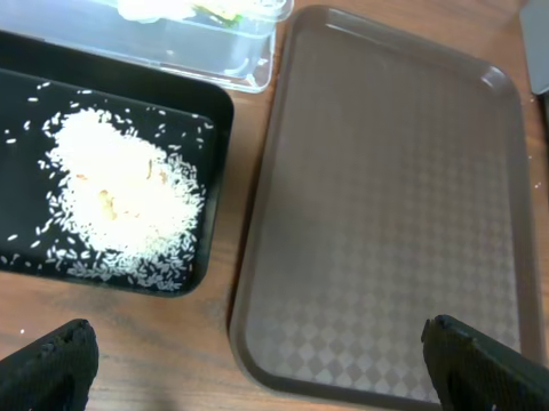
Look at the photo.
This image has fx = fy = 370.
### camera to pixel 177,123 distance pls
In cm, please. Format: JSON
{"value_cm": 34.5}

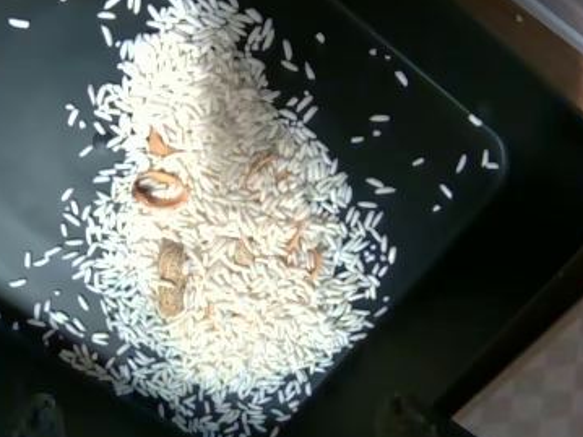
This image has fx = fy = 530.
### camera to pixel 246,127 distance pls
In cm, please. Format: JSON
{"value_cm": 18.0}

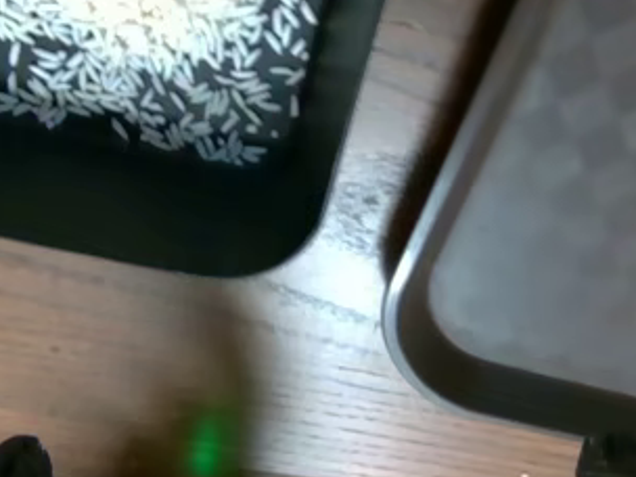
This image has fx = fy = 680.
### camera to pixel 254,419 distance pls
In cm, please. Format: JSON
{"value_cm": 25.7}

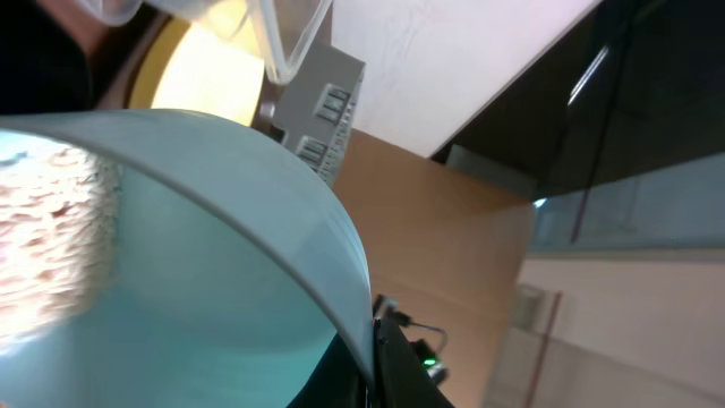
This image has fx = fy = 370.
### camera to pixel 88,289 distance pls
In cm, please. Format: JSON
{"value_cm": 11.9}

